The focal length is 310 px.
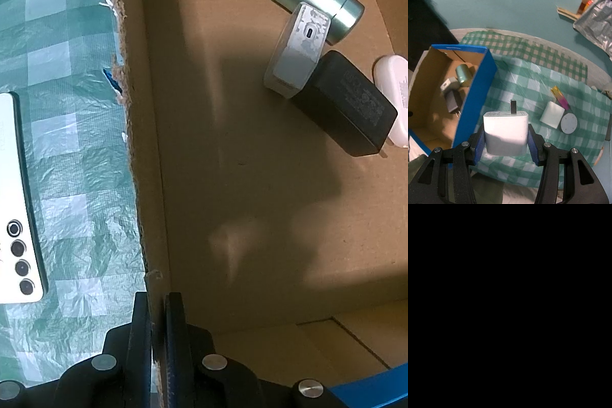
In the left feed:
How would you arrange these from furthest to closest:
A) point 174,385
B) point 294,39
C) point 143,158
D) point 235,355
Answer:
point 235,355, point 294,39, point 143,158, point 174,385

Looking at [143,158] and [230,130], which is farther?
[230,130]

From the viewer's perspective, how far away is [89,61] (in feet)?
0.644

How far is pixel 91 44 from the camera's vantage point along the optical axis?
19.6 cm

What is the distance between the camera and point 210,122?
0.676 ft

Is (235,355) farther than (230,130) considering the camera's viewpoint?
No

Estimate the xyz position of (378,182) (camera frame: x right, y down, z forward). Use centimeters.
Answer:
(14.1, -1.8, 22.1)

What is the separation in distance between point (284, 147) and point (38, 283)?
0.656 ft

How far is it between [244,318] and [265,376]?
6.0 cm

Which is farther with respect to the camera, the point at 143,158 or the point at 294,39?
the point at 294,39

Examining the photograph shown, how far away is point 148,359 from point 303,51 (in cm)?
17.0

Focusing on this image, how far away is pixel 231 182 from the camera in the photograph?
209 mm

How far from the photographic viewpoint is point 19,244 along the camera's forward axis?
19.3cm

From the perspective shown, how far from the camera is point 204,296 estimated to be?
210mm

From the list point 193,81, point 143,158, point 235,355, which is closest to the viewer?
point 143,158

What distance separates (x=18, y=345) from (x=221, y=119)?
233mm

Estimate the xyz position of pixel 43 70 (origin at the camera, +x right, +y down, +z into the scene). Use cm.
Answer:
(-11.4, -10.1, 19.3)

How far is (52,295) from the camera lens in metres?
0.200

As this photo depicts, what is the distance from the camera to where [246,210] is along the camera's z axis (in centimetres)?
21.1

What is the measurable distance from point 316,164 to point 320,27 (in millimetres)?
96

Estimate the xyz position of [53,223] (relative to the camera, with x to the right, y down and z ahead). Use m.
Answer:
(-0.104, 0.013, 0.199)

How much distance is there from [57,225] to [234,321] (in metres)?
0.144

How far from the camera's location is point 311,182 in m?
0.215
